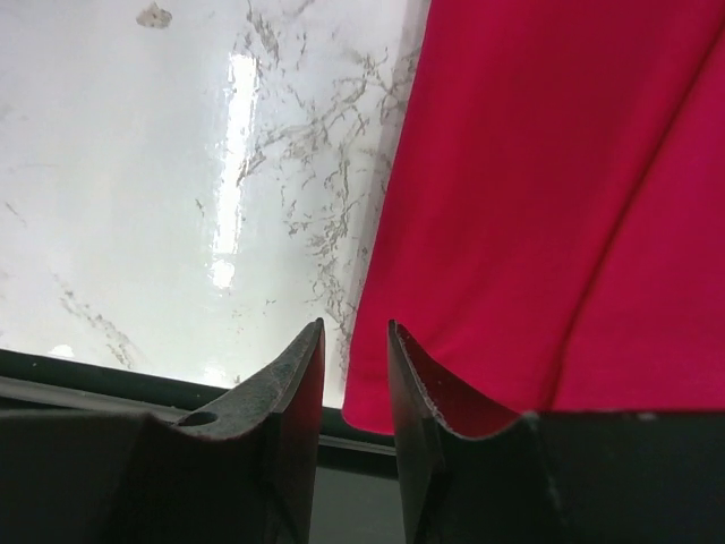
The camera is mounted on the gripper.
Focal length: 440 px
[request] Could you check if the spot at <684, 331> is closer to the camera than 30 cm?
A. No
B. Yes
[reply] B.
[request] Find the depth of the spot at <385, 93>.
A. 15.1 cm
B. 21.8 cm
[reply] A.
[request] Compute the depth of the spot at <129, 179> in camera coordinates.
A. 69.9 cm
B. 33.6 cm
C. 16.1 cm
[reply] C.
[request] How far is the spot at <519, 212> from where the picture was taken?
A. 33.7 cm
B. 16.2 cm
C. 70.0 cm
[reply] B.
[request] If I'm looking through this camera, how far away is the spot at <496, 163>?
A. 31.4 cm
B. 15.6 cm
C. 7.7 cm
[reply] B.
